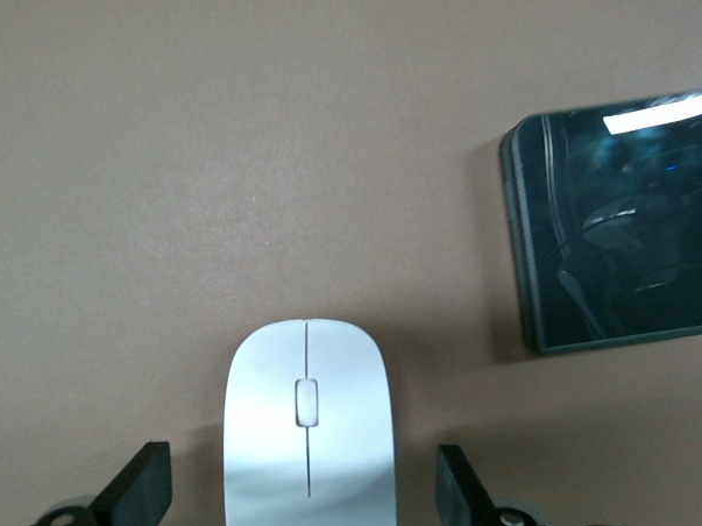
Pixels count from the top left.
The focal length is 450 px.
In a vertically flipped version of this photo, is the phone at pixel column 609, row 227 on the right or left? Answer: right
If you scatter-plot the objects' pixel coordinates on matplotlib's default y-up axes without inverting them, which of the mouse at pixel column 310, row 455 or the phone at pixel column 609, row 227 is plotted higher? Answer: the mouse
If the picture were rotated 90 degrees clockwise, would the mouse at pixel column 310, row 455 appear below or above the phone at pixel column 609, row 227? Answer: above
